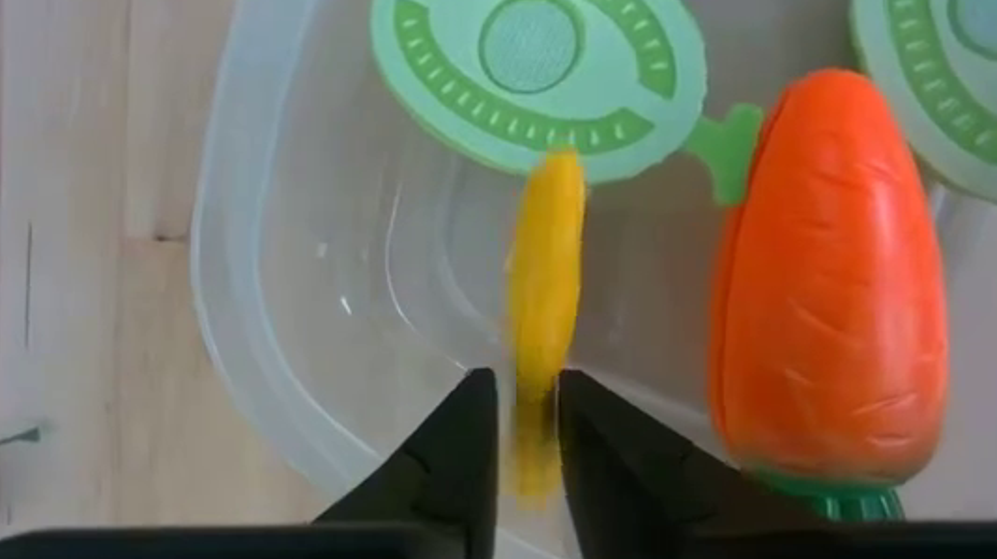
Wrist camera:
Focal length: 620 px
Which way should the carrot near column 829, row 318 slide to reach the farther side edge of the photo, right or left?
=> Left.
If I crop the image to keep only what lies left of the gripper, will the carrot still be in the crop?
=> No.
